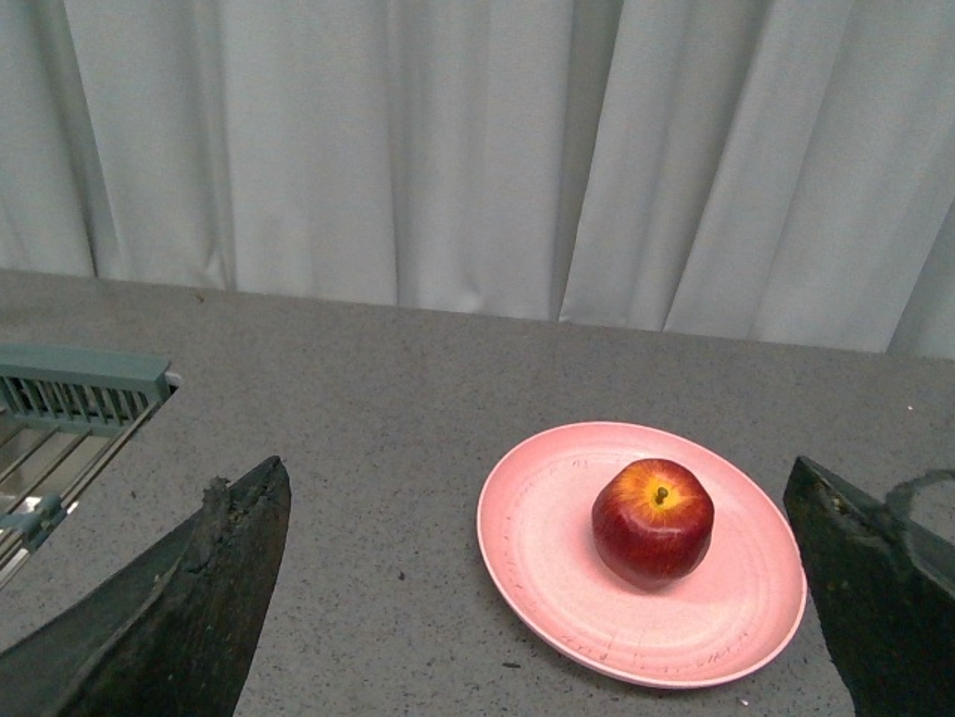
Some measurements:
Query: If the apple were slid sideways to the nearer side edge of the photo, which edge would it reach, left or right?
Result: right
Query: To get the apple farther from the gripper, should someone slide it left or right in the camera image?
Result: right
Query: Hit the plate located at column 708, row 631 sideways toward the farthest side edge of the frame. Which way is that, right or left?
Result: left
